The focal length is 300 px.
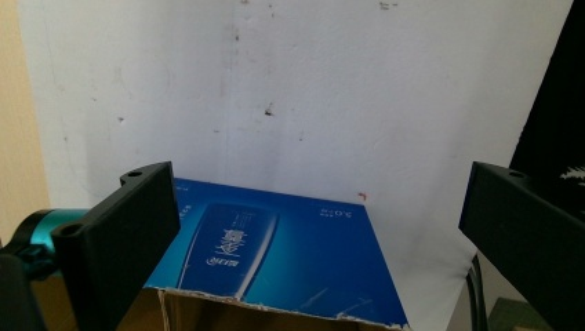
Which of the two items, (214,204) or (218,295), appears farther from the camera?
(214,204)

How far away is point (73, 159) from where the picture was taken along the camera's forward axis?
0.326 m

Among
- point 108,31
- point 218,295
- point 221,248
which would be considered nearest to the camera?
point 218,295

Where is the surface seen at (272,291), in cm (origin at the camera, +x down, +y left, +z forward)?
(8.0, 1.3, 19.1)

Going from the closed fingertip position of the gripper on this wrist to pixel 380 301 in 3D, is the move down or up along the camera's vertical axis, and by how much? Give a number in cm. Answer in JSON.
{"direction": "down", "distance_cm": 8.2}

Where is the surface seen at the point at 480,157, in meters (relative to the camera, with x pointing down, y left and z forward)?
(-0.008, -0.197, 0.312)

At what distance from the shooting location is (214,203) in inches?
11.26

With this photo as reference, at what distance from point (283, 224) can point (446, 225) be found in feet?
0.640

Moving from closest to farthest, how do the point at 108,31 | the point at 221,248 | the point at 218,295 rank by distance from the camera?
the point at 218,295, the point at 221,248, the point at 108,31

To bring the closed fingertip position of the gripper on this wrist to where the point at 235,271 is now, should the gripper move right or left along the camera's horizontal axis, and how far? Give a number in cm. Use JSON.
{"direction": "left", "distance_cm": 4.9}

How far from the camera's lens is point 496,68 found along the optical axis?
0.926ft

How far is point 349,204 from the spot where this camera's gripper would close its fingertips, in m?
0.222

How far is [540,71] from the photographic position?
282 mm

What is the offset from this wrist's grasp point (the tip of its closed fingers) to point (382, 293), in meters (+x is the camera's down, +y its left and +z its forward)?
(0.079, -0.052, 0.089)

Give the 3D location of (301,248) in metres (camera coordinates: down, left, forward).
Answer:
(0.066, -0.007, 0.238)

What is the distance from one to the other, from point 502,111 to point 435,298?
23.5cm

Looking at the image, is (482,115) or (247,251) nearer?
(247,251)

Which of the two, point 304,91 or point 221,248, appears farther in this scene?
point 304,91

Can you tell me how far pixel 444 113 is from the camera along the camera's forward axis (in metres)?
0.297

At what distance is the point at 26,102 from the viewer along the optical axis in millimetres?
307

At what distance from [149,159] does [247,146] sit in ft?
0.356

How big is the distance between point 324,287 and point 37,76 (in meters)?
0.340

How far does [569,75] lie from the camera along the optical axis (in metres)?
0.303

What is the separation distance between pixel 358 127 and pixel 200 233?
0.180m

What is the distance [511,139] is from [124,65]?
39.5 centimetres

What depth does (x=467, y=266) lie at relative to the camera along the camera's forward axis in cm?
35.6

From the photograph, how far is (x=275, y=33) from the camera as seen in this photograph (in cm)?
27.8
